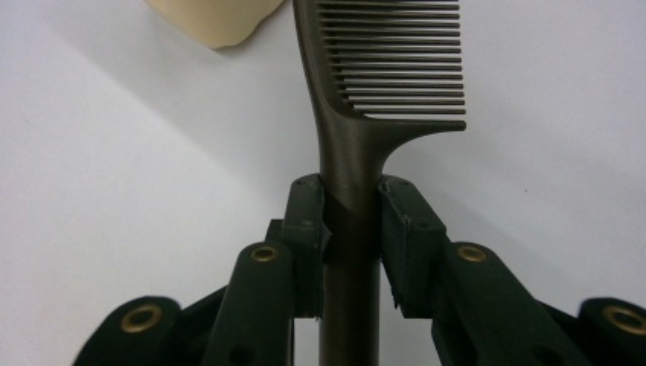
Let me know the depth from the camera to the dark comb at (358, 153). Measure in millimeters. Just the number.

82

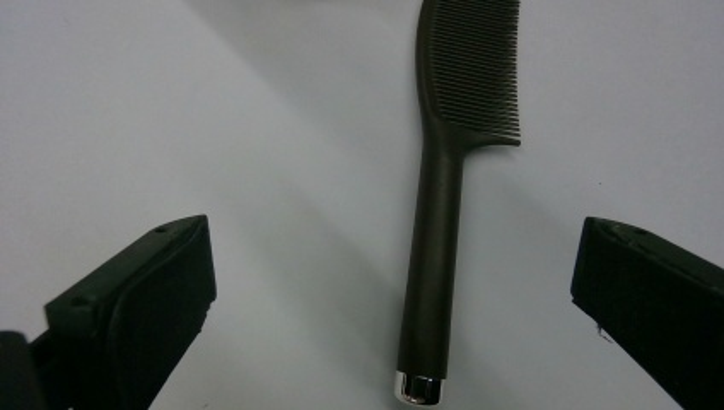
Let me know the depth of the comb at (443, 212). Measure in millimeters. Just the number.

149

